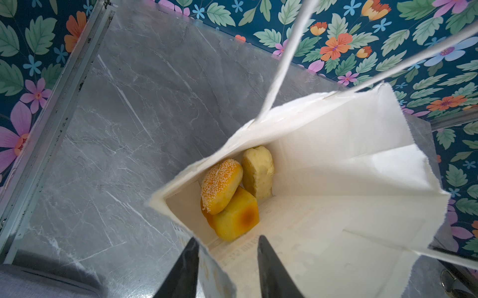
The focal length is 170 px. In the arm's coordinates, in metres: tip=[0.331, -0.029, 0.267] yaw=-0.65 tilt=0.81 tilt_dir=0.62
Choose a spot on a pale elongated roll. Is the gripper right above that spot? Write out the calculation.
Pale elongated roll: pixel (258, 165)
Going straight down, the gripper lands at: (188, 218)
Offset right in the image ≈ 0.100 m
Offset up in the image ≈ 0.082 m
Image right, in the arm's axes = (cos(yaw), sin(yaw)) = (cos(-0.65), sin(-0.65)) = (0.796, -0.605)
Image up, in the arm's axes = (-sin(yaw), cos(yaw)) = (0.605, 0.796)
Move = offset right * image right + offset up * image up = 0.100 * (0.796, -0.605) + 0.082 * (0.605, 0.796) = (0.129, 0.005) m
Goal = tip + move = (0.331, -0.029) + (0.129, 0.005) = (0.460, -0.024) m
Distance to move = sqrt(0.129^2 + 0.005^2) = 0.129 m
Lined up (within 0.02 m)? 0.129 >= 0.02, so no
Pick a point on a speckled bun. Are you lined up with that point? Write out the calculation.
Speckled bun: pixel (223, 178)
Going straight down, the gripper lands at: (188, 218)
Offset right in the image ≈ 0.036 m
Offset up in the image ≈ 0.058 m
Image right, in the arm's axes = (cos(yaw), sin(yaw)) = (cos(-0.65), sin(-0.65)) = (0.796, -0.605)
Image up, in the arm's axes = (-sin(yaw), cos(yaw)) = (0.605, 0.796)
Move = offset right * image right + offset up * image up = 0.036 * (0.796, -0.605) + 0.058 * (0.605, 0.796) = (0.064, 0.024) m
Goal = tip + move = (0.331, -0.029) + (0.064, 0.024) = (0.395, -0.005) m
Distance to move = sqrt(0.064^2 + 0.024^2) = 0.068 m
Lined up (within 0.02 m)? 0.068 >= 0.02, so no
